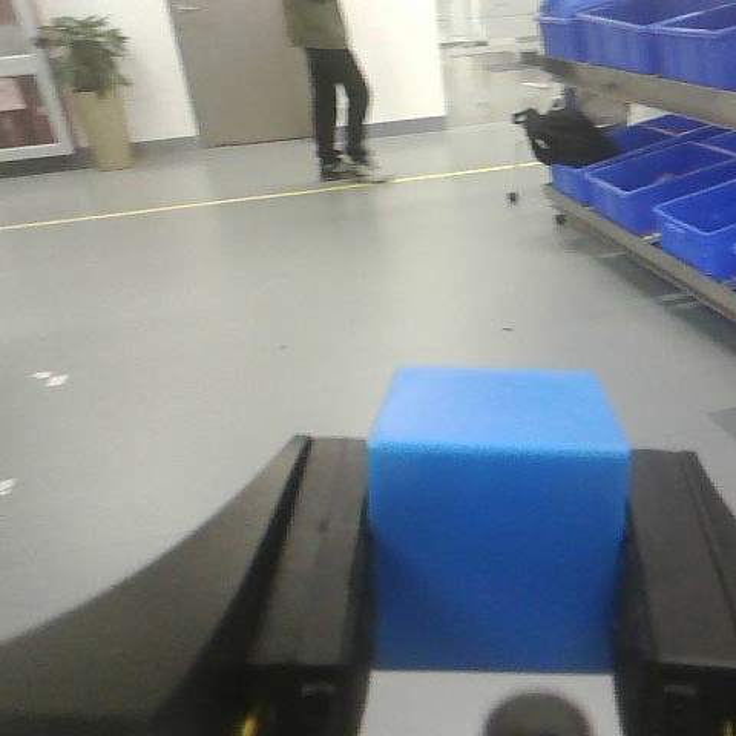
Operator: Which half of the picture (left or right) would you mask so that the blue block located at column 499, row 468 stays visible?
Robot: Left.
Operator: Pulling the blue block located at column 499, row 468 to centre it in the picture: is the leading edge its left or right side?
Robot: Left.
